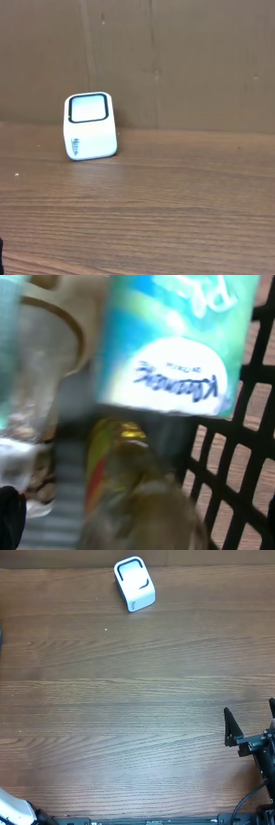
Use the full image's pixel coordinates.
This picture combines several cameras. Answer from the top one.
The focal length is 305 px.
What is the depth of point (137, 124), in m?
0.67
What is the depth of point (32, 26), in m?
0.63
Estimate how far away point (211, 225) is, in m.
0.38
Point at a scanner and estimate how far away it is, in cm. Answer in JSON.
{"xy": [91, 126], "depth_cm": 52.7}
